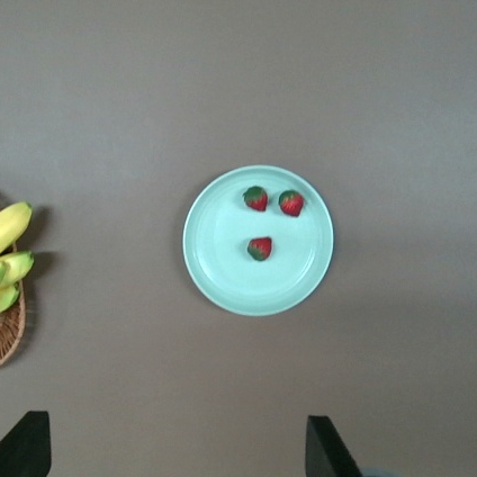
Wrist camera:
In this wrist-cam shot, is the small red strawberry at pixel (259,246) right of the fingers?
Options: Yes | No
Yes
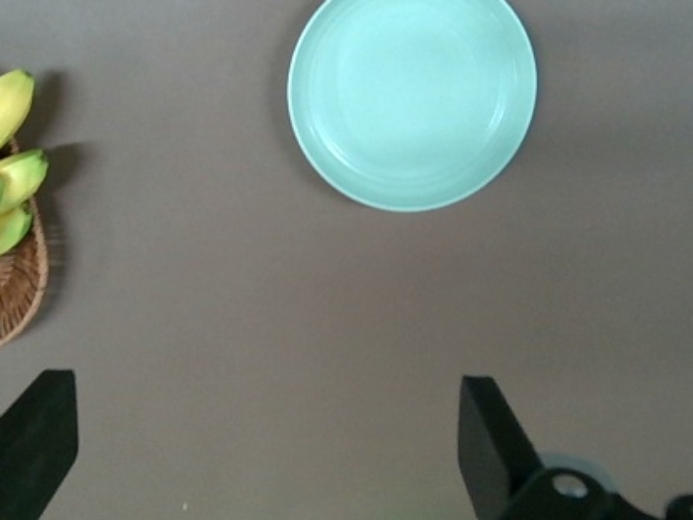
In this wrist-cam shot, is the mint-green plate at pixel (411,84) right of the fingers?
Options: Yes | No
Yes
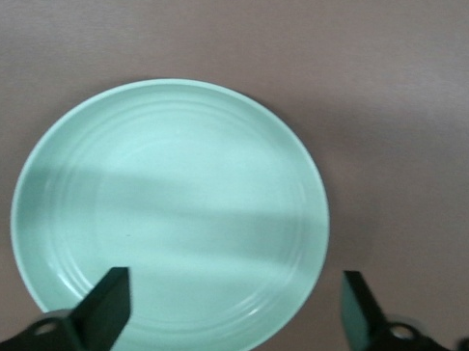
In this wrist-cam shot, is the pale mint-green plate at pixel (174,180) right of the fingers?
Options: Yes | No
No
